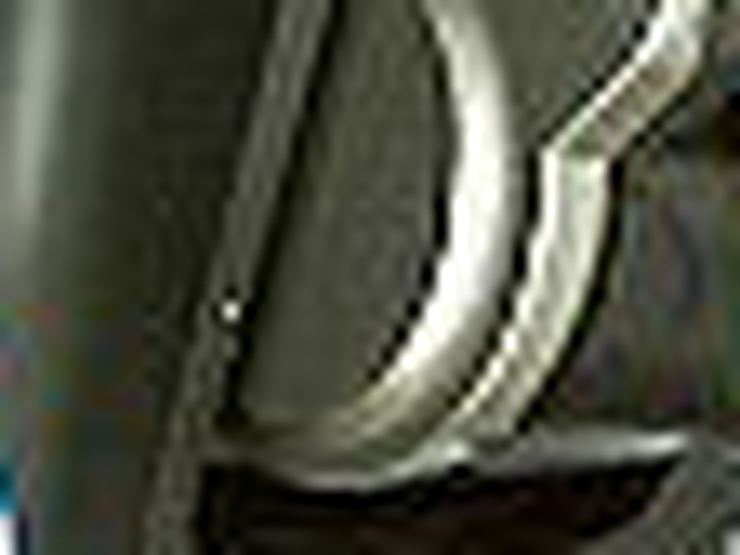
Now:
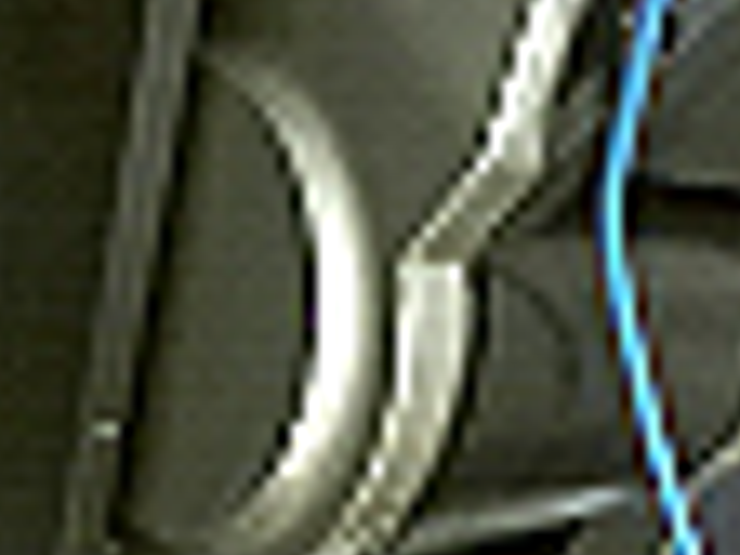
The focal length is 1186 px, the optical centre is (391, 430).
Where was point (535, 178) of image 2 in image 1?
[692, 76]
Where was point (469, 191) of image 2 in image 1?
[624, 84]
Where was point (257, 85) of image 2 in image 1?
out of view
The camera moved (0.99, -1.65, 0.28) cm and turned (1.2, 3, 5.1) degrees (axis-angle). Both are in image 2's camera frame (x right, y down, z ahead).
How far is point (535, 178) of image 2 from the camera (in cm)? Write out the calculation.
In image 1: (692, 76)
Lens distortion: small
With the camera's turn undone = (692, 76) rotated by (-1.2, -3, -5.1) degrees = (594, 84)
Parallax in y = 84 − 178 = -94 px
Pixels from centre = 84 − 430 = -346 px
Depth = (focal length × move down − pixels from centre × move ahead) ÷ parallax = (1186 × (-1.65) − (-346) × 0.28) ÷ (-94) = (-1956.9 − (-96.88)) ÷ (-94) = -1860.02 ÷ (-94) = 19.8 cm
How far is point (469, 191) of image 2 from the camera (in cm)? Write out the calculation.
In image 1: (624, 84)
Lens distortion: small
With the camera's turn undone = (624, 84) rotated by (-1.2, -3, -5.1) degrees = (529, 97)
Parallax in y = 97 − 191 = -94 px
Pixels from centre = 97 − 430 = -333 px
Depth = (focal length × move down − pixels from centre × move ahead) ÷ parallax = (1186 × (-1.65) − (-333) × 0.28) ÷ (-94) = (-1956.9 − (-93.24)) ÷ (-94) = -1863.66 ÷ (-94) = 19.8 cm
